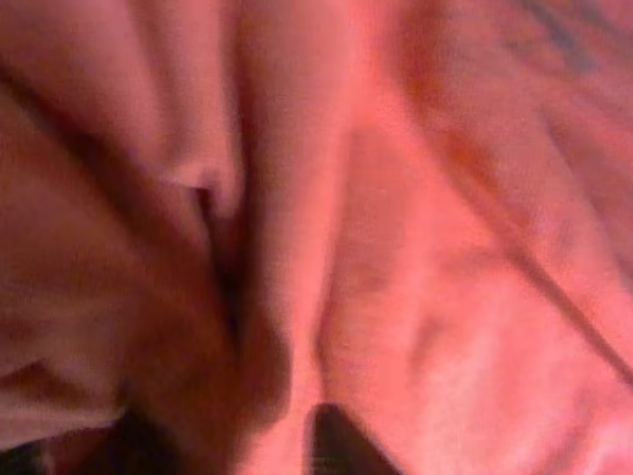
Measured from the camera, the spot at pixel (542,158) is 5.2 inches away.
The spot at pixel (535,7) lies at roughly 5.0 inches from the camera.
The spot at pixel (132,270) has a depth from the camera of 4.5 inches.
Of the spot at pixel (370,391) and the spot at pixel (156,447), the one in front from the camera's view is the spot at pixel (156,447).
